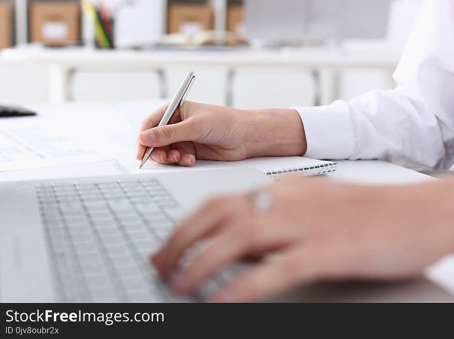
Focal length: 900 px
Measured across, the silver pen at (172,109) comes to 1 cm.
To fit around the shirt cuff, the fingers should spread 6 cm.
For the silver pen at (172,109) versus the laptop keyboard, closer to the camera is the laptop keyboard.
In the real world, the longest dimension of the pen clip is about 4 cm.
